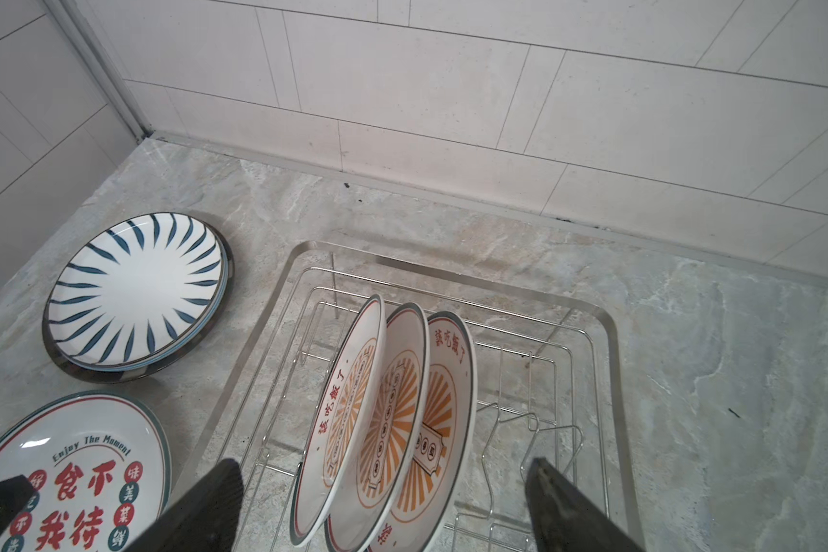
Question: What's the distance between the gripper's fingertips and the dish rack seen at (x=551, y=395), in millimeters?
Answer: 337

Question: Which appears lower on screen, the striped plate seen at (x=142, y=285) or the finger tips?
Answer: The finger tips

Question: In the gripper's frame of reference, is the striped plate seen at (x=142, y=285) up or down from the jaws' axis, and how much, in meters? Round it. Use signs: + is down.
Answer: 0.09

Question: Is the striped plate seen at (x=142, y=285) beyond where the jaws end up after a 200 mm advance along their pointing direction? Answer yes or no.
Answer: Yes

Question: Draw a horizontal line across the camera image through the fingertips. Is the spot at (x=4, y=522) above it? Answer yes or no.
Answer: No

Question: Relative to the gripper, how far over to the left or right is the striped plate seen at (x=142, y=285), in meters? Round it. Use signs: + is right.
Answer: -0.30

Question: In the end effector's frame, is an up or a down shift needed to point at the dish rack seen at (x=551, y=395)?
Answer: down

